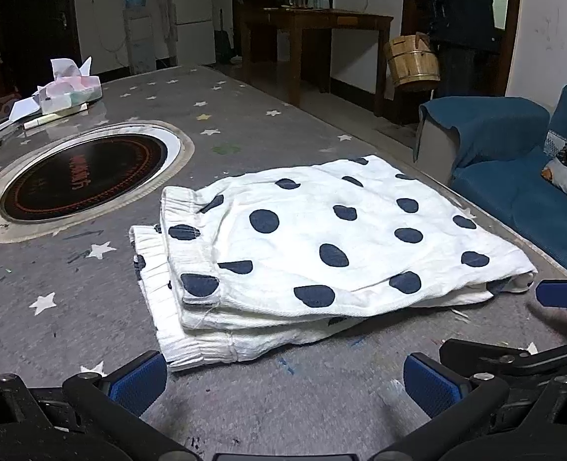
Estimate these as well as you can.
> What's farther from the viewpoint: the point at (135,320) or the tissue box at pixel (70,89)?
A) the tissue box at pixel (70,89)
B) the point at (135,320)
A
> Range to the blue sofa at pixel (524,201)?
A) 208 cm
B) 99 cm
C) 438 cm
B
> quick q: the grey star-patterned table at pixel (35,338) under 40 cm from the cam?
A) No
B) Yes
B
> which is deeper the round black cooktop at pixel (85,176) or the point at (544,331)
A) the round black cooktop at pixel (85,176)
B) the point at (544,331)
A
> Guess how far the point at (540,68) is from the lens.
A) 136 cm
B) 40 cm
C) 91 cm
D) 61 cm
A
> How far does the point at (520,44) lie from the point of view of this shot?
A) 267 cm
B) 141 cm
B
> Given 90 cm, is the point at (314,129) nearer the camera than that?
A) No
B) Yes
B
